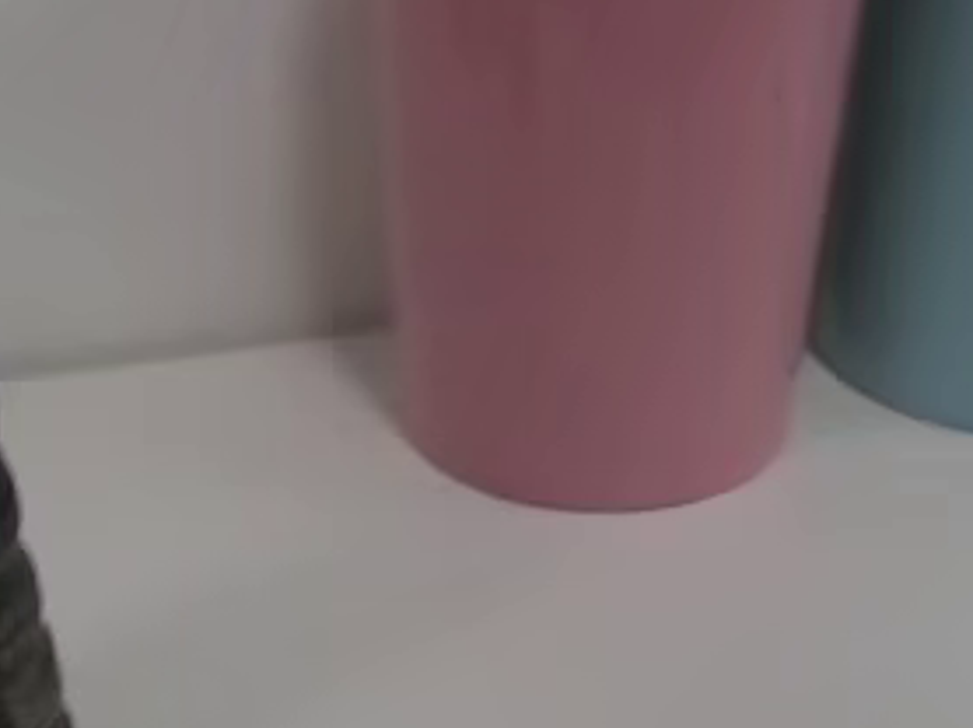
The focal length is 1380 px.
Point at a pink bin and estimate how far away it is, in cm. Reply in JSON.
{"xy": [621, 47], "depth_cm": 39.4}
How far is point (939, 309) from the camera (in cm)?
51.9
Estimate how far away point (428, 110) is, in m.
0.433
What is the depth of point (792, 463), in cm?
51.7
